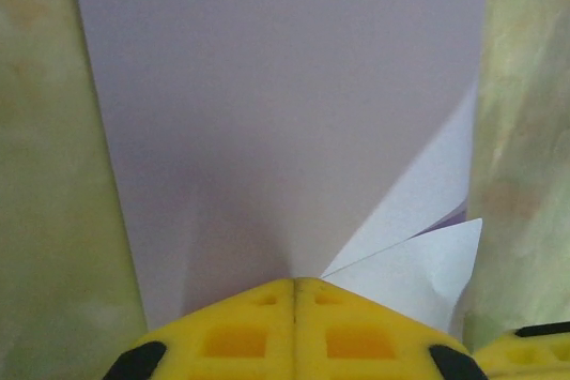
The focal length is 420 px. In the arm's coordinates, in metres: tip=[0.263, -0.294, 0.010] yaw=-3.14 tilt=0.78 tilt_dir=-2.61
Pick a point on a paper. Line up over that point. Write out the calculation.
Paper: pixel (280, 78)
Going straight down, the gripper lands at: (294, 273)
Error right in the picture ≈ -0.006 m
Error up in the picture ≈ 0.043 m
Picture right, in the arm's axes = (cos(yaw), sin(yaw)) = (cos(-3.14), sin(-3.14)) = (-1.000, -0.002)
Picture up, in the arm's axes = (-sin(yaw), cos(yaw)) = (0.002, -1.000)
Move = error right · picture right + error up · picture up = -0.006 · (-1.000, -0.002) + 0.043 · (0.002, -1.000) = (0.006, -0.043) m
Goal = tip + move = (0.263, -0.294) + (0.006, -0.043) = (0.269, -0.337) m
Length of the move = √(0.006² + (-0.043)²) = 0.043 m
Lined up already (within 0.02 m)? 0.043 ≥ 0.02, so no
